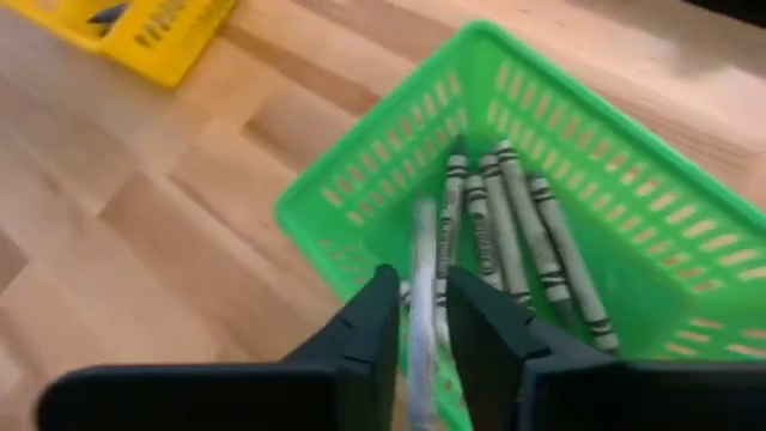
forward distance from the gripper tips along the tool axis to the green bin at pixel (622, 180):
5 cm.
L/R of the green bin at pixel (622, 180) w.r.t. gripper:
Right.
